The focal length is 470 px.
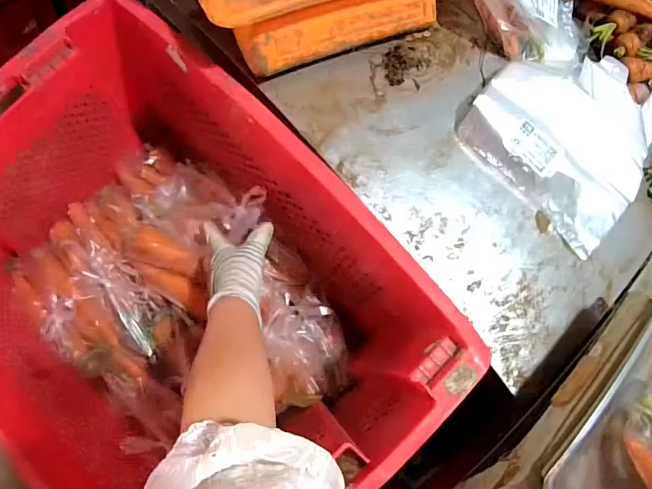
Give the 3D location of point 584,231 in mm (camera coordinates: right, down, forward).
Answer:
(303, -24, 492)

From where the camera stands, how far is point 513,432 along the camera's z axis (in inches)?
17.47

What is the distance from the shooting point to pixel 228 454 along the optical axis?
0.246m

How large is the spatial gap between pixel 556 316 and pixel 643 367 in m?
0.130

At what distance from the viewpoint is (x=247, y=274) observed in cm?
50.3

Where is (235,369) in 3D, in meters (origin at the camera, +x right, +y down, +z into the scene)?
(-0.074, 0.101, 0.367)

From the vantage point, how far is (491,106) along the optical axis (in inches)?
18.93

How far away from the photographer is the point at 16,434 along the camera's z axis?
14.36 inches

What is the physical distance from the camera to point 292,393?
2.037ft

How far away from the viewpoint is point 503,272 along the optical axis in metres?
0.477

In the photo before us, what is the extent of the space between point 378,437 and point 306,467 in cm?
19.0

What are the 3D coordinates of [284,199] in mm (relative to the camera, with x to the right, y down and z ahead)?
(-49, -54, 554)

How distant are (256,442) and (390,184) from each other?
304mm

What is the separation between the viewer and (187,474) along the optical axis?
0.235 metres

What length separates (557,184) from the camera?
479 mm
